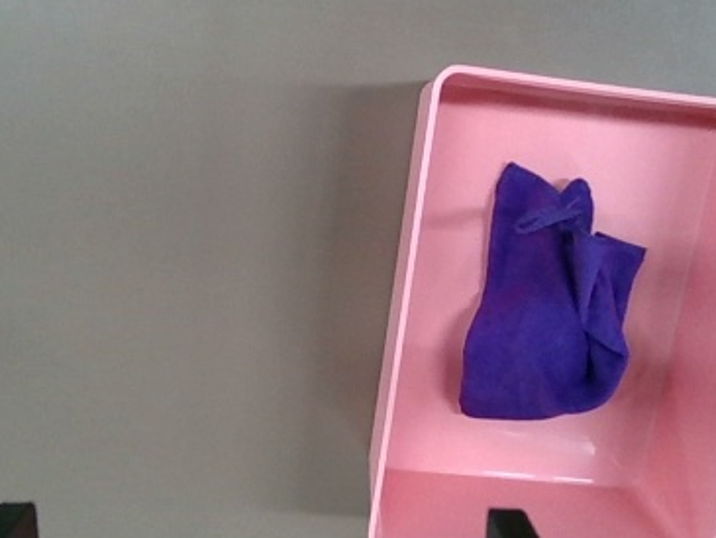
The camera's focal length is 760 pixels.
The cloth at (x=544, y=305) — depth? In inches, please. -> 21.5
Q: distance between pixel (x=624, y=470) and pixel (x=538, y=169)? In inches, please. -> 10.2
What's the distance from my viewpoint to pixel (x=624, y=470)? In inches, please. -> 24.6
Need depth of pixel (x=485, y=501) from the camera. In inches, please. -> 23.1
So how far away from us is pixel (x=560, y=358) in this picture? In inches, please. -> 21.7
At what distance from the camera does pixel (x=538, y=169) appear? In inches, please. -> 22.0
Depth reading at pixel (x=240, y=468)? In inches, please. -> 23.7
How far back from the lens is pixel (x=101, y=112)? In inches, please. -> 20.5
